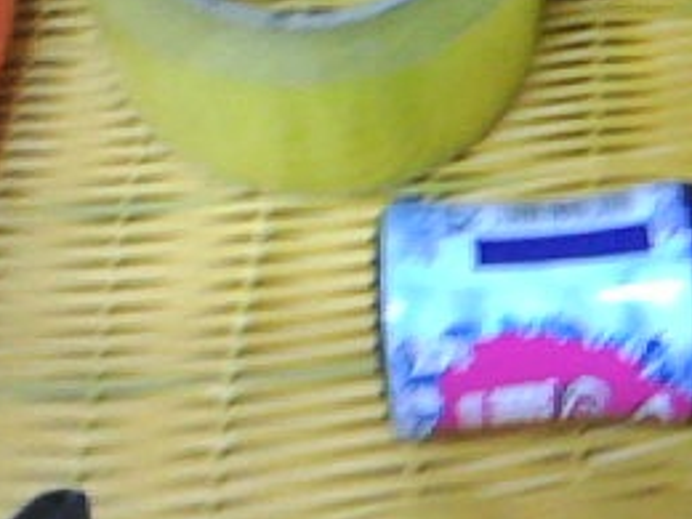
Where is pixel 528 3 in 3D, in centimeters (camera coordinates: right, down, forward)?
(4.1, -5.7, 28.8)

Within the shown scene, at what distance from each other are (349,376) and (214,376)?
0.03 metres

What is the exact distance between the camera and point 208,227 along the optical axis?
31.3 centimetres

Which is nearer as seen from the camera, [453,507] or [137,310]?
[453,507]

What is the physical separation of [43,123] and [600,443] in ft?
0.52

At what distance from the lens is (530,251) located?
25.1cm

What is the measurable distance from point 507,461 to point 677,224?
0.07 m

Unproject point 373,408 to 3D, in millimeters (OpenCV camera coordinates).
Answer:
(6, 33, 289)

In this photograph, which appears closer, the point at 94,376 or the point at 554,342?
the point at 554,342

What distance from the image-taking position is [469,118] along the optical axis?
0.983 feet

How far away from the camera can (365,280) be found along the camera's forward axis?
0.997ft

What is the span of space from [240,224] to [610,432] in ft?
0.33

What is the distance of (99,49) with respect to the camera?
0.34 meters

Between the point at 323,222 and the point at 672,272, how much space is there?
96 mm

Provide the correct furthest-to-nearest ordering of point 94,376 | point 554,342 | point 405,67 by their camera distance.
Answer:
1. point 94,376
2. point 405,67
3. point 554,342

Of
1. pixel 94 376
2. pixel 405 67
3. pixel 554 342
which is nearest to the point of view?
pixel 554 342

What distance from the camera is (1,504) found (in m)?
0.29

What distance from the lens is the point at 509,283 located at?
0.814 ft

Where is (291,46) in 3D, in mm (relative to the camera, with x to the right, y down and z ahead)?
(-11, -44, 271)

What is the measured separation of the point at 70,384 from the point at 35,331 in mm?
16

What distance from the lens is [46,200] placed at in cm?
32.0

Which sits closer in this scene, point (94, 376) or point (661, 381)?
point (661, 381)

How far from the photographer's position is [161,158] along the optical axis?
1.066 ft
